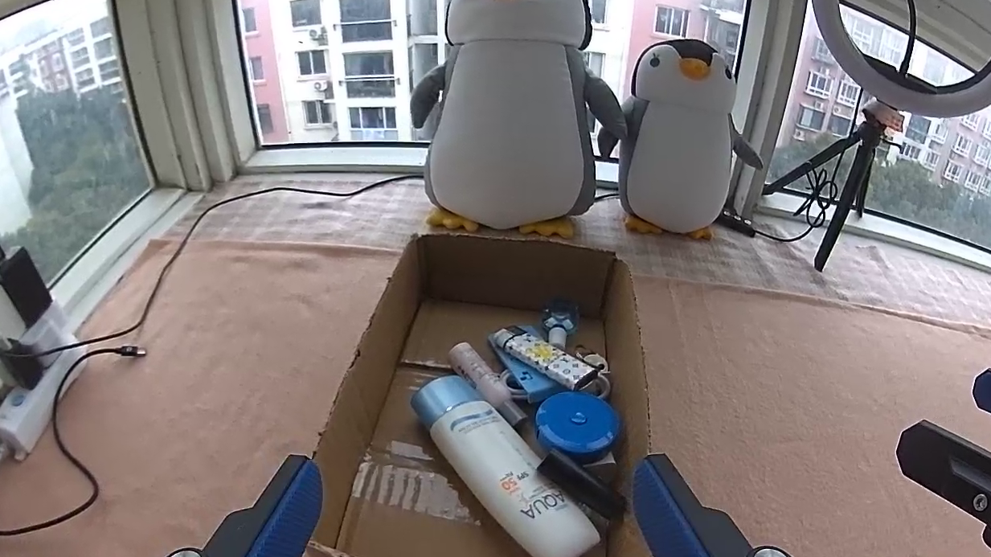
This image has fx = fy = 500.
**Question:** What horizontal direction, left or right, takes the open cardboard box located at (366, 357) to the round blue tin located at (577, 425) in this picture?
**Answer:** right

**Question:** Compared with 0.03 meters, is the round blue tin located at (577, 425) wider? Answer yes or no.
**Answer:** yes

**Question:** How should the black tube located at (579, 481) be displaced, using the camera's left/right, up/down and forward/back directions, so that it sits where the dotted stick located at (551, 357) is? In m, please.
**Answer:** left 0.01 / up 0.06 / forward 0.07

**Question:** Tell me whether the small pink-white tube located at (475, 369) needs to go down or up in the image to reach the black tube located at (579, 481).
**Answer:** down

